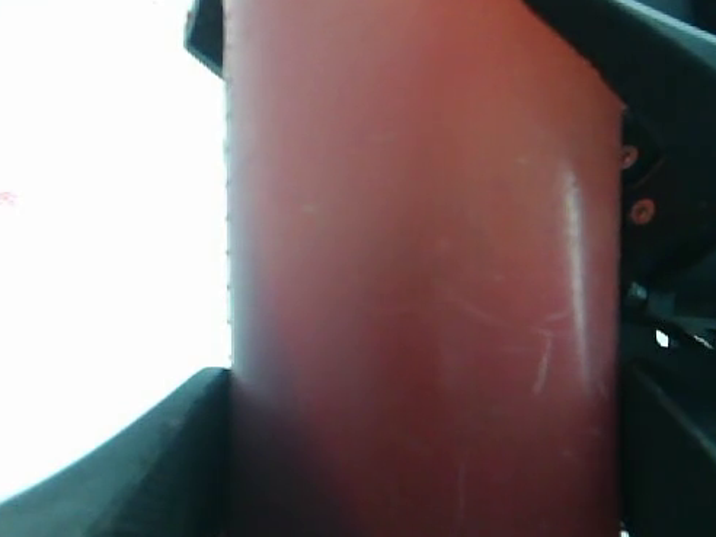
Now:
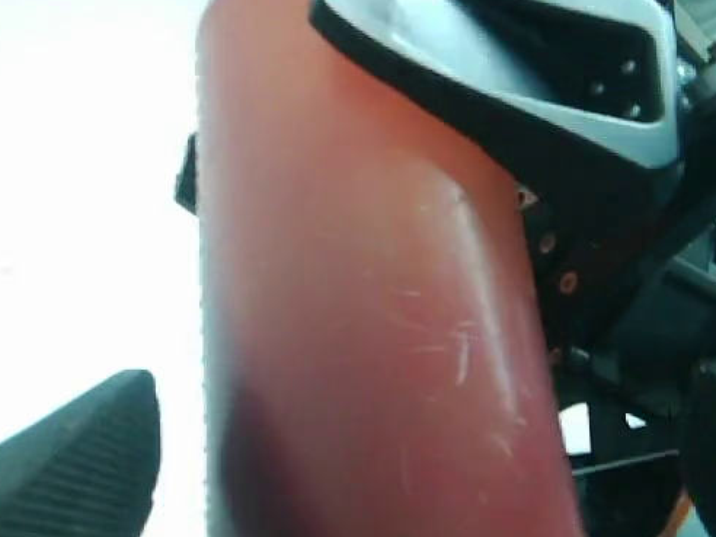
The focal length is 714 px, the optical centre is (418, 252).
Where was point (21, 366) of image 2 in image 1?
[10, 277]
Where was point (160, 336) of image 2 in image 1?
[154, 249]
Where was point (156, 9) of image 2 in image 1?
out of view
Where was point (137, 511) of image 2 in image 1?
on the gripper
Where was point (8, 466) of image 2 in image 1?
on the gripper
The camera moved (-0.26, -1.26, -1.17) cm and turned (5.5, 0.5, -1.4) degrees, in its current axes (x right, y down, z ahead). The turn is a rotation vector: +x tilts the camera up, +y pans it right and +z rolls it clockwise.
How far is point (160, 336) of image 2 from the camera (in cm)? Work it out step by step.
Match in image 1: (154, 249)
Lens distortion: small
Without the rotation = (154, 249) rotated by (-5.5, -0.5, 1.4) degrees = (145, 311)
Shift in y = 311 − 336 = -25 px
Pixels from centre = 311 − 252 = 59 px
Depth = (focal length × move down − pixels from centre × move ahead) / shift = (714 × (-1.26) − 59 × (-1.17)) / (-25) = (-899.64 − (-69.03)) / (-25) = -830.61 / (-25) = 33.2 cm
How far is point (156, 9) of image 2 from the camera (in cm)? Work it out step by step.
Match in image 1: out of view, so can't triangulate
Estimated depth ≈ 49.5 cm
